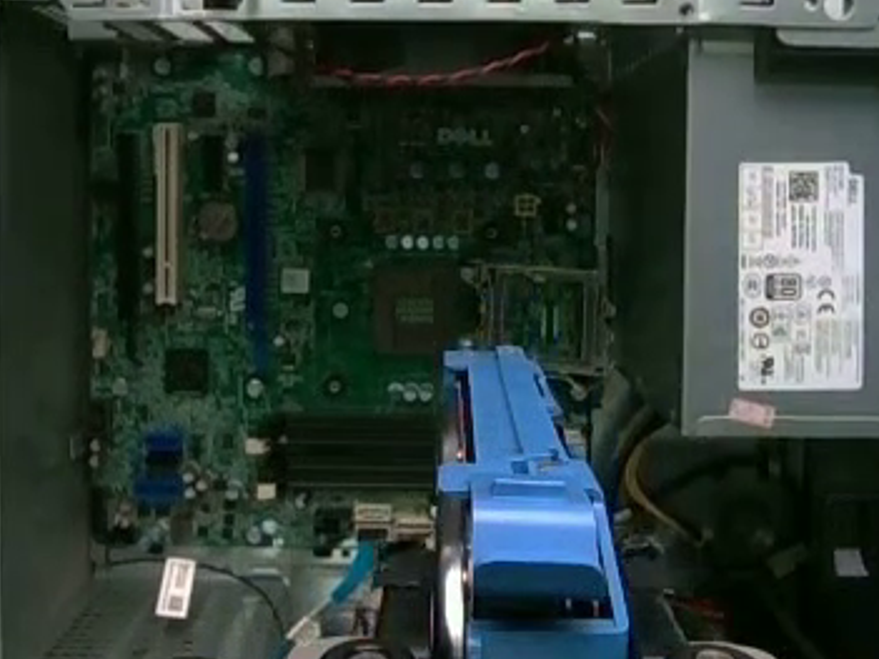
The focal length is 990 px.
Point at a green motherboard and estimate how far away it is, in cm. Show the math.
Position in the image: (309, 236)
Endpoints: (93, 299), (604, 299)
Apparent size = 604 - 93 = 511 px
True size ≈ 24.6 cm
Depth = focal length × true size / apparent size = 990 × 24.6 / 511 = 47.7 cm
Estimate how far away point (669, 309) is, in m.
0.360
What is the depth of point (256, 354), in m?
0.479
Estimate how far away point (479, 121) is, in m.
0.477
